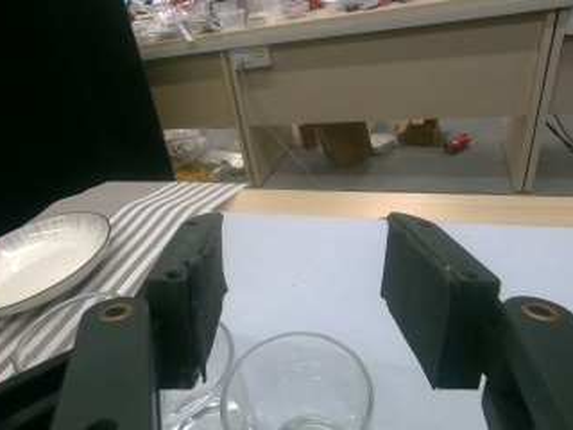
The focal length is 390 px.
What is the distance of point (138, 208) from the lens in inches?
22.13

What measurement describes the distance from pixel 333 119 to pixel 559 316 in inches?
68.42

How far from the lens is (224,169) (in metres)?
2.133

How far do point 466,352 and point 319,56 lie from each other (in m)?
1.652

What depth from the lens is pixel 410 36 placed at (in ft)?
4.738

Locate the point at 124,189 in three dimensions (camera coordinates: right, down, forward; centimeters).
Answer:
(-28.8, -4.6, 67.9)

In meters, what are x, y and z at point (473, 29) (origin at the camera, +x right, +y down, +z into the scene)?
(0.650, -0.646, 1.375)

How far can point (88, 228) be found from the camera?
500 mm

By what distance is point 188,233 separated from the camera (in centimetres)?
9.1

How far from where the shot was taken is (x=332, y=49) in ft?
5.094

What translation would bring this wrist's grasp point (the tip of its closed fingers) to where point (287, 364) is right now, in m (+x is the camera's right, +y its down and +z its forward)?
(-0.004, 0.077, 0.106)

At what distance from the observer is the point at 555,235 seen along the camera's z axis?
378mm

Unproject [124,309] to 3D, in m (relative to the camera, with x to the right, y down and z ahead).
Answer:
(-0.029, 0.017, 0.068)

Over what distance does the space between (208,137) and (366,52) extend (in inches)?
53.56

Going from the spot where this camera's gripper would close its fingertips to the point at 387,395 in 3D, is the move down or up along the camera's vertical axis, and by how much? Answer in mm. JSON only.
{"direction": "down", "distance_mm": 116}

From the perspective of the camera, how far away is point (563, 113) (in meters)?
1.440

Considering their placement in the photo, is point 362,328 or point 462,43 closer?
point 362,328

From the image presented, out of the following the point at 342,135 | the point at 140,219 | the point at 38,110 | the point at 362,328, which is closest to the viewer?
the point at 362,328

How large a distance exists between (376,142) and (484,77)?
2.480 ft

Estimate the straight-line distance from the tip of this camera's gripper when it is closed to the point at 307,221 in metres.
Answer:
0.355

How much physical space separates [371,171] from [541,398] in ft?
6.555

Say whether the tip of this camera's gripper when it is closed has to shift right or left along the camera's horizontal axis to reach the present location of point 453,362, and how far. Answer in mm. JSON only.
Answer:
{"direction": "right", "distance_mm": 28}

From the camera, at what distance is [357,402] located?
0.199m

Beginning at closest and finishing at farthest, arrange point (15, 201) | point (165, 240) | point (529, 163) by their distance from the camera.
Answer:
point (165, 240) < point (15, 201) < point (529, 163)

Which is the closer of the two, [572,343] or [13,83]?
[572,343]

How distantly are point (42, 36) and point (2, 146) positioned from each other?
0.406 meters
